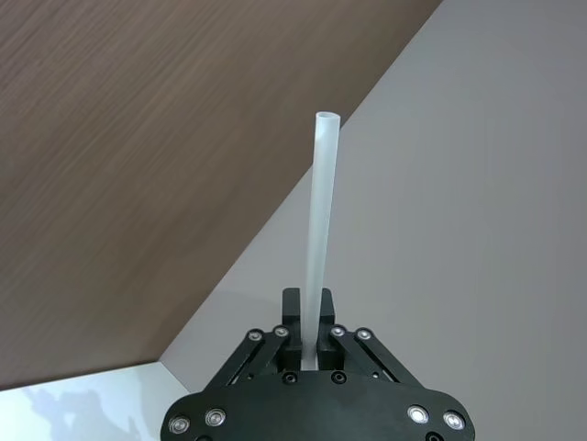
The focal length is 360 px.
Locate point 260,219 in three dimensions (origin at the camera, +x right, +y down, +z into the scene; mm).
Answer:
(-66, -7, 747)

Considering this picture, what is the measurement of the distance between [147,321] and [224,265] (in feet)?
0.60

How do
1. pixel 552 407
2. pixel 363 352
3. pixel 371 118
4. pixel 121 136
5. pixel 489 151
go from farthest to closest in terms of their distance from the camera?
pixel 371 118 → pixel 489 151 → pixel 552 407 → pixel 121 136 → pixel 363 352

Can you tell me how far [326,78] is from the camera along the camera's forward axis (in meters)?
0.60

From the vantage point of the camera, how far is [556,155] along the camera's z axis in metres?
0.65

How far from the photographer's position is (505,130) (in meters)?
0.68

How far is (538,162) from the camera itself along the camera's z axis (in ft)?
2.13

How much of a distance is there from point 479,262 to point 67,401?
682 mm

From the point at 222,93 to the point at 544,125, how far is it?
597 millimetres

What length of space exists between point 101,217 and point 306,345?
1.060 feet

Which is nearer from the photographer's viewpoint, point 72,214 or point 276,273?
point 72,214

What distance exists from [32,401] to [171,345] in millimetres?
332

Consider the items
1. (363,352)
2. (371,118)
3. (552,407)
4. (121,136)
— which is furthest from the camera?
(371,118)

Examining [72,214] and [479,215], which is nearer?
[72,214]

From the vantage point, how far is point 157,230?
49.3 cm

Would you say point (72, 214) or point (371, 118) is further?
point (371, 118)

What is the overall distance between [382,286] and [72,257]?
51.0 cm

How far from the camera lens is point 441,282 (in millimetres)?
656

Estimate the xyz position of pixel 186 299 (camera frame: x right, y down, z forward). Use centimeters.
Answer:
(-20.5, 14.8, 69.6)

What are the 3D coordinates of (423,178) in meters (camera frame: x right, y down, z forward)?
(0.255, -0.085, 0.704)

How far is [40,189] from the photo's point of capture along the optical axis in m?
0.32

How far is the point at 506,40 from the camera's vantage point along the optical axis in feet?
2.35

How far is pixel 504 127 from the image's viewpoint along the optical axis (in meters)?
0.68
